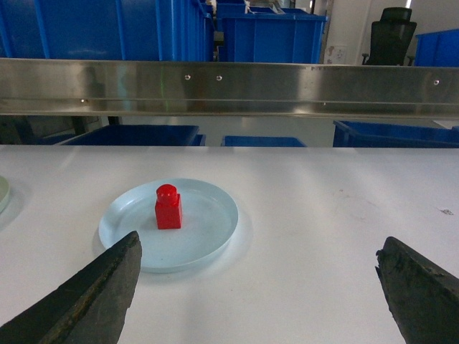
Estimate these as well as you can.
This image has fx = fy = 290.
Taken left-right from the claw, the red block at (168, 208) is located 9.8 cm to the left.
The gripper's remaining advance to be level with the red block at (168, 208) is 22.1 cm.
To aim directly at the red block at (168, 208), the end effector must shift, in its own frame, down.
